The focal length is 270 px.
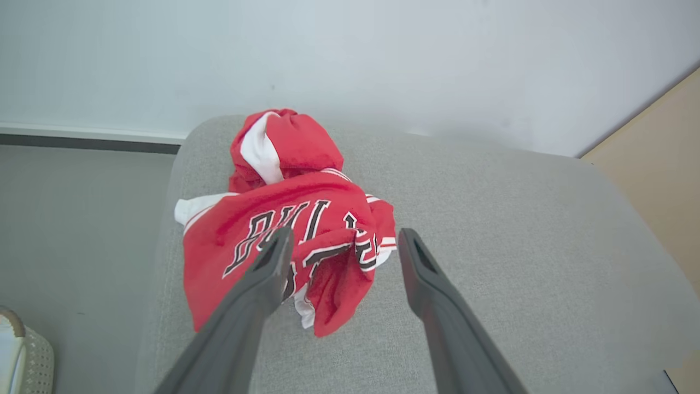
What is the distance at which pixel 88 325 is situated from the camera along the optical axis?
1.496 ft

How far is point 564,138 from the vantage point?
0.74 metres

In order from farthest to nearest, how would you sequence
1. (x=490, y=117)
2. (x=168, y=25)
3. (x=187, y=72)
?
(x=490, y=117) → (x=187, y=72) → (x=168, y=25)

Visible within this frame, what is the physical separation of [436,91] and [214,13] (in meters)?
0.48

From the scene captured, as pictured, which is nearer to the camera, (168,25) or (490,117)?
(168,25)

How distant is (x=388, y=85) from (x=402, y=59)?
6.1 cm

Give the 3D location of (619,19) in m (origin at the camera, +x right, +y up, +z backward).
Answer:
(0.541, 0.401, -0.487)

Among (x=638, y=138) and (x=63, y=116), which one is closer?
(x=63, y=116)

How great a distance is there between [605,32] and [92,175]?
1239 mm

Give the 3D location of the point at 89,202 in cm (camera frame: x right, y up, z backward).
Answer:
(-63.6, 4.2, -62.8)

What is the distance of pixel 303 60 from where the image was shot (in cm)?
54.6

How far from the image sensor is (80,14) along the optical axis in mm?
433

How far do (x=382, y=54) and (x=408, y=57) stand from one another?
0.186 feet

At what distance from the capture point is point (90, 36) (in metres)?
0.47

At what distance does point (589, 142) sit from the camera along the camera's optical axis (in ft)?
2.47

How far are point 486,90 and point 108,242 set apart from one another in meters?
0.93

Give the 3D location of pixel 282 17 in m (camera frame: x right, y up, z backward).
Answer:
(-0.123, 0.371, -0.478)

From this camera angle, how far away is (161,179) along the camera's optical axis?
716 millimetres

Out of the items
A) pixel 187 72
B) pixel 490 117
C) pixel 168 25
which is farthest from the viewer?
pixel 490 117

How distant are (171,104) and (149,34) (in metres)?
0.15

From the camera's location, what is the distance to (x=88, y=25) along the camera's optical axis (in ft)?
1.48

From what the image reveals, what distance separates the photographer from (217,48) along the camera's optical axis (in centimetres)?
51.2
